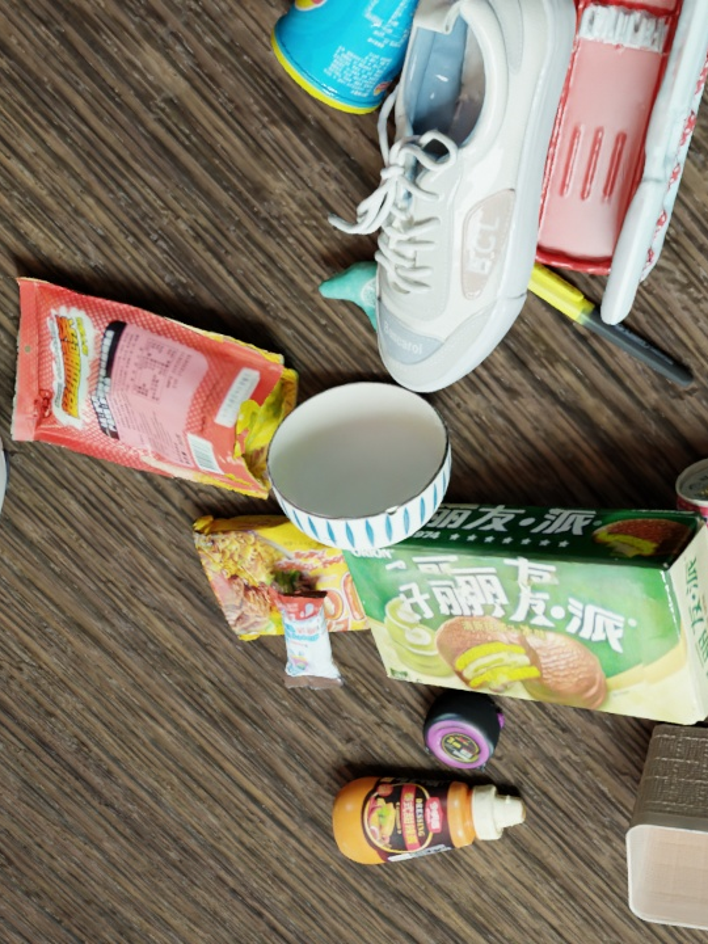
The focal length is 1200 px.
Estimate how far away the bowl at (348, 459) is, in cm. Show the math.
Edge pixels: (266, 468), (451, 468)
True size ≈ 11.9 cm
Size in pixels = 451 - 266 = 185 px
Depth = focal length * true size / size in pixels = 1200 * 11.9 / 185 = 77.2 cm
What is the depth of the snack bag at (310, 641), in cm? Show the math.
Edge pixels: (298, 589), (315, 689)
True size ≈ 7.2 cm
Size in pixels = sqrt((315 - 298)^2 + (689 - 589)^2) = 101 px
Depth = focal length * true size / size in pixels = 1200 * 7.2 / 101 = 85.5 cm
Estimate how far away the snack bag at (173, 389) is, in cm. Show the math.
Edge pixels: (17, 338), (296, 403)
True size ≈ 19.6 cm
Size in pixels = sqrt((296 - 17)^2 + (403 - 338)^2) = 286 px
Depth = focal length * true size / size in pixels = 1200 * 19.6 / 286 = 82.2 cm
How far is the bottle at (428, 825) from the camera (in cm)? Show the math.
Edge pixels: (331, 819), (524, 819)
True size ≈ 15.1 cm
Size in pixels = 524 - 331 = 193 px
Depth = focal length * true size / size in pixels = 1200 * 15.1 / 193 = 93.9 cm
